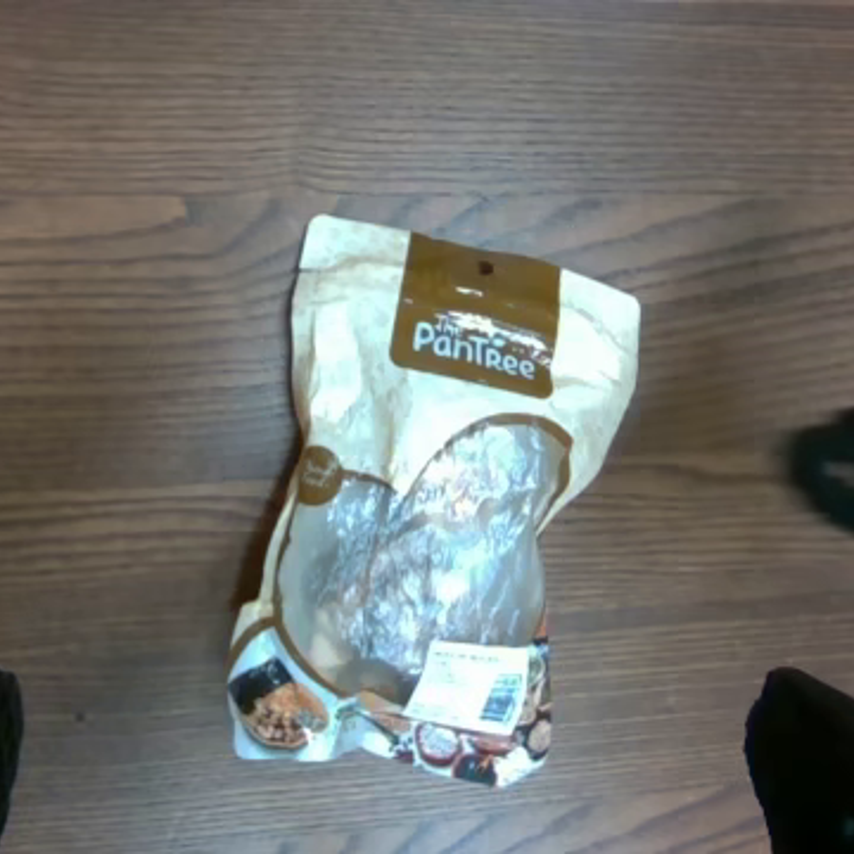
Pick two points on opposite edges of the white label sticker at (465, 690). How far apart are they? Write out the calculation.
Physical size ~ 3.4 cm
Opposite edges: (460, 726), (473, 646)
Apparent size = sqrt((473 - 460)**2 + (726 - 646)**2) = 81 px
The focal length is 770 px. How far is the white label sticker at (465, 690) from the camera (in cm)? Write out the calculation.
Distance = focal length * physical size / apparent size = 770 * 3.4 / 81 = 32.3 cm
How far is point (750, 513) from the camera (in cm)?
37.2
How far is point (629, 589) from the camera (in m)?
0.36
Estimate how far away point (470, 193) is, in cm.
34.6
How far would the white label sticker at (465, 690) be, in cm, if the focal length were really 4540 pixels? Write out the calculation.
Distance = focal length * physical size / apparent size = 4540 * 3.4 / 81 = 190.6 cm
